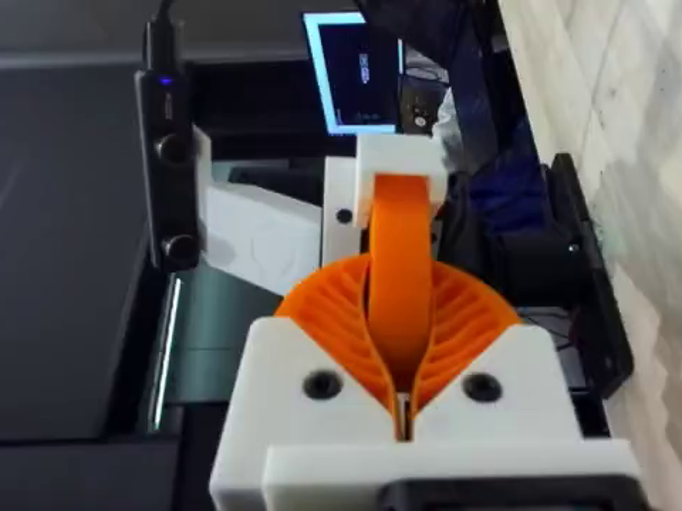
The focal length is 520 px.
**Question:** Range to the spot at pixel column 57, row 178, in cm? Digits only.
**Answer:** 319.3

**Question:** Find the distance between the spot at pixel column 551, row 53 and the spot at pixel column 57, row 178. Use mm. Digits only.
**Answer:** 3302

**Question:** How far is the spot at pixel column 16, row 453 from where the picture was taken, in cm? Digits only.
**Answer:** 249.3

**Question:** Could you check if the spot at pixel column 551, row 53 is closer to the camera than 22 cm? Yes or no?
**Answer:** No

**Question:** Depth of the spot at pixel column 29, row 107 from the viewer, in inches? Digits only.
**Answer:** 135.5

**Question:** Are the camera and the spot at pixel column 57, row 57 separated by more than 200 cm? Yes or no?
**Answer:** Yes

